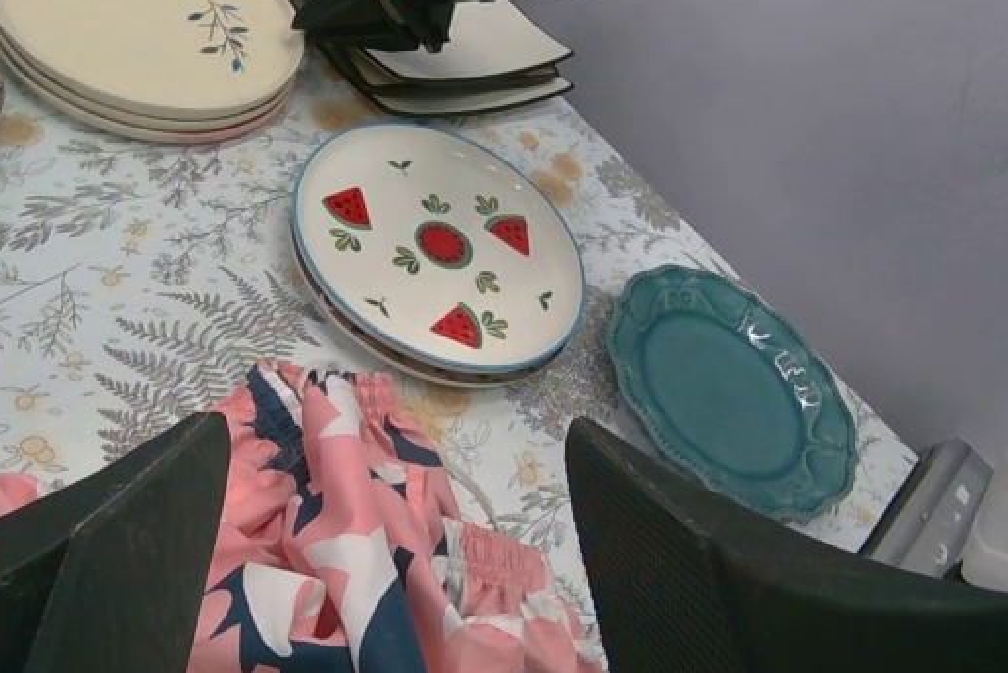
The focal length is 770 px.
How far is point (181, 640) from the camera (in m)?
0.121
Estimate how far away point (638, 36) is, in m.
0.679
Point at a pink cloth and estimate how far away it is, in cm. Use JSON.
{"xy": [389, 652], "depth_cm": 25.9}
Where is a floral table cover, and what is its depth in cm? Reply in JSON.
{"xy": [36, 312], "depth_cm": 40.2}
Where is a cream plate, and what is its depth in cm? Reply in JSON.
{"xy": [428, 240], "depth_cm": 51.5}
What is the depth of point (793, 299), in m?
0.672
